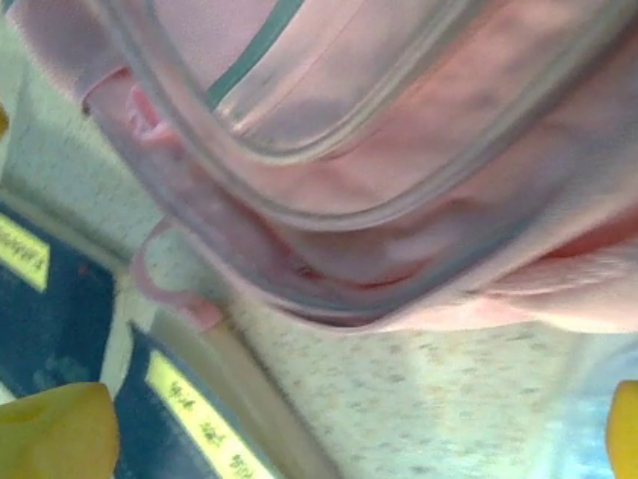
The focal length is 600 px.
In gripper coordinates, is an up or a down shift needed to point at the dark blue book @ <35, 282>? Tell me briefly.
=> Go down.
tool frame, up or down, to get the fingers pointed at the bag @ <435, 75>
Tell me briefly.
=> It's up.
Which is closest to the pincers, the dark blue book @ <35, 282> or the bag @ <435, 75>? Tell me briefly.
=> closer: the bag
